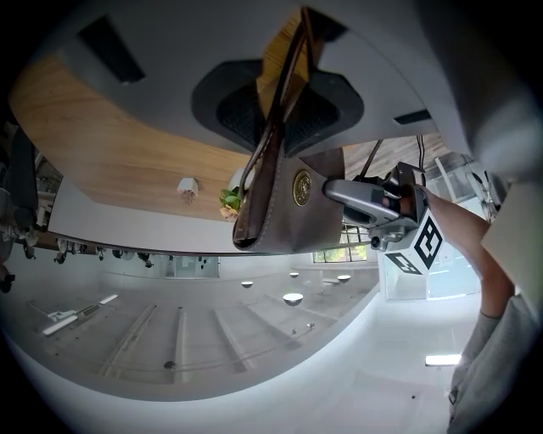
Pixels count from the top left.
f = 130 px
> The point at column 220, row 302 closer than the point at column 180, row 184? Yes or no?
No.
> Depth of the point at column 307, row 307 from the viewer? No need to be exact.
Depth: 3.9 metres.
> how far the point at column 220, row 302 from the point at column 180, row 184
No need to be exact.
Straight line: 5.9 metres.
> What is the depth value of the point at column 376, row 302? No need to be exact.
Close to 2.0 metres.
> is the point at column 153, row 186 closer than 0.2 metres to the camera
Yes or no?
No.
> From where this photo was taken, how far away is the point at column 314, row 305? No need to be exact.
It's 4.0 metres away.
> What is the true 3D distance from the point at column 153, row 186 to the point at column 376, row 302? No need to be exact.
Straight line: 3.8 metres.
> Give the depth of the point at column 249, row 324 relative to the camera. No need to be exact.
Approximately 3.5 metres.
